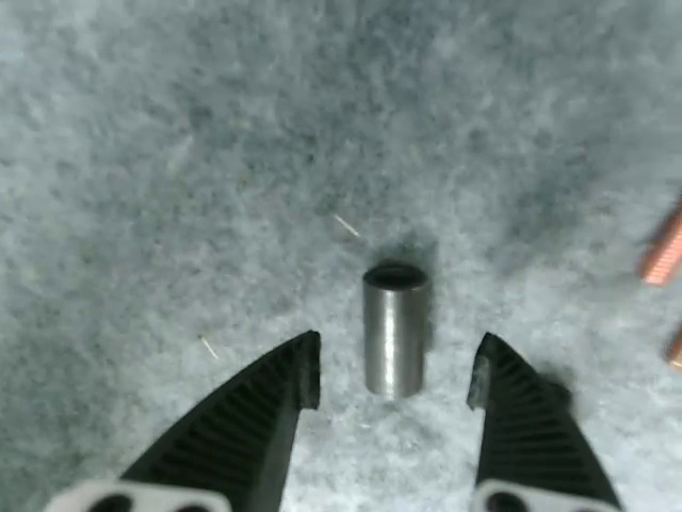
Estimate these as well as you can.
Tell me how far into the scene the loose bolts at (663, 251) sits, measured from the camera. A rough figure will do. Around 14 centimeters.
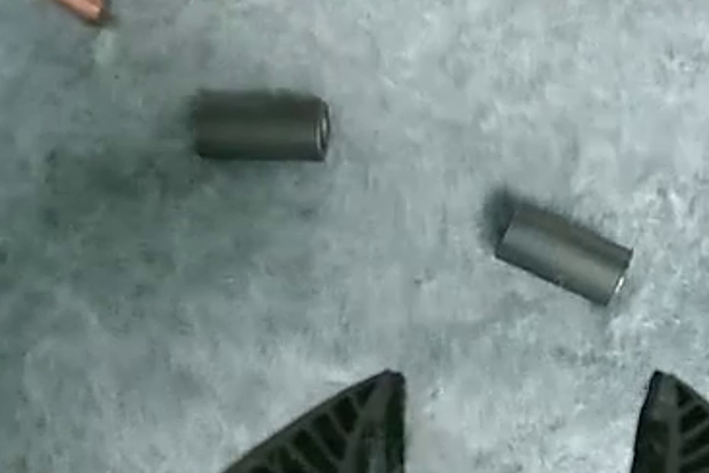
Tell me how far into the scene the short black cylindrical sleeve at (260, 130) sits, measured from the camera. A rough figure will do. Around 24 centimeters.
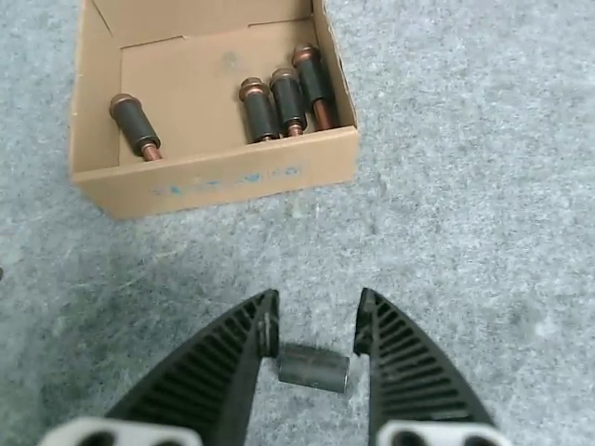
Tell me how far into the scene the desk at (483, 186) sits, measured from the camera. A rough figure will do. Around 26 centimeters.
